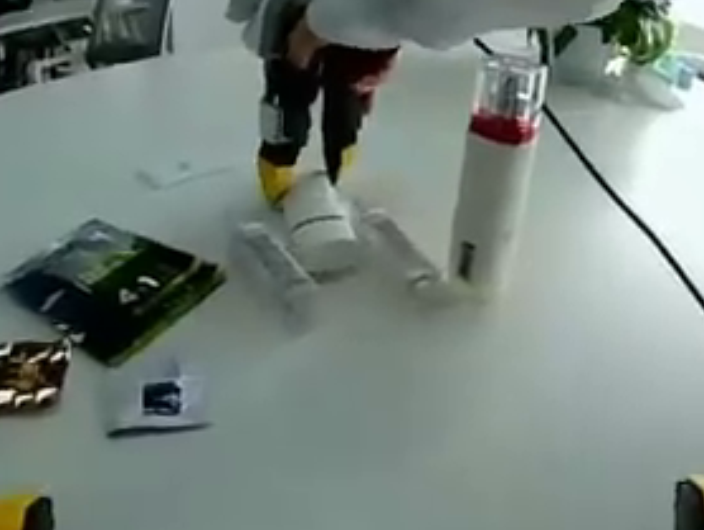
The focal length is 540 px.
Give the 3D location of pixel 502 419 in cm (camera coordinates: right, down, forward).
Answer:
(8.4, 8.7, 28.3)

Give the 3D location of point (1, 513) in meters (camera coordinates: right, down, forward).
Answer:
(-0.073, 0.052, 0.084)

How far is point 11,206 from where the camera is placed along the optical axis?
0.46 meters

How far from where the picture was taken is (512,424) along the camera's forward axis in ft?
0.92

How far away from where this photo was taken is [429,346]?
13.09 inches

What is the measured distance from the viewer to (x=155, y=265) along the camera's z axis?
38.7 cm

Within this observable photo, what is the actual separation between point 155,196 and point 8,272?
6.42 inches

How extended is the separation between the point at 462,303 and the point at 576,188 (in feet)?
0.86

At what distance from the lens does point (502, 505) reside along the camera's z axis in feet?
0.77

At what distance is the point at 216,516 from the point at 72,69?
2.19m

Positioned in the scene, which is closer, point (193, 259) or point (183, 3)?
point (193, 259)

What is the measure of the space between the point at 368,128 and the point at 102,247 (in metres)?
0.37

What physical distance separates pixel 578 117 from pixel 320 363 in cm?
65.3

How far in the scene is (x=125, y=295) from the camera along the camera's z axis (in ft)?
1.16

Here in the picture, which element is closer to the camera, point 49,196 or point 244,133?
point 49,196

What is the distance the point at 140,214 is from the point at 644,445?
0.43 metres

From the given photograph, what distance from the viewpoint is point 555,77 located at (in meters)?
0.98

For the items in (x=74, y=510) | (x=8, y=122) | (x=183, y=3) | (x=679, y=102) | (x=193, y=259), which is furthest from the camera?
(x=183, y=3)

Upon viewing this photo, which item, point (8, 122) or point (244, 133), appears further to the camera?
point (8, 122)

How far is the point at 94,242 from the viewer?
0.41 meters

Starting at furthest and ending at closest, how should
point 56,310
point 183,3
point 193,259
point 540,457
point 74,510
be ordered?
point 183,3
point 193,259
point 56,310
point 540,457
point 74,510

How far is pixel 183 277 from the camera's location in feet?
1.23

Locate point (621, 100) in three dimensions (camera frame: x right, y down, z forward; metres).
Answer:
(0.522, -0.316, 0.906)
